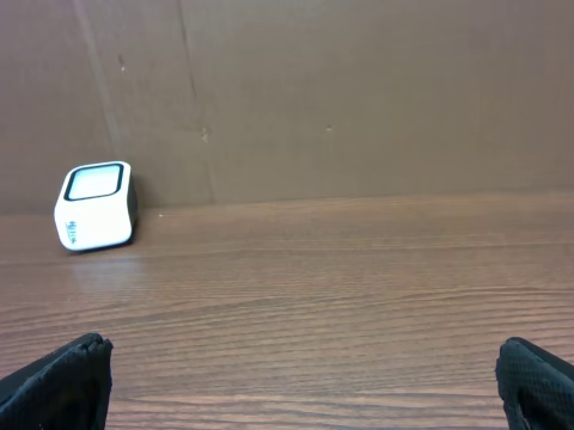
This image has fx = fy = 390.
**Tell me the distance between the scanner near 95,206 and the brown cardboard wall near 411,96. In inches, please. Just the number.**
18.4

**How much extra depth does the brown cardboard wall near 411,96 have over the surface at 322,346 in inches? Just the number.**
8.5

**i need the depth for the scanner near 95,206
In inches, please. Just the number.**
20.7

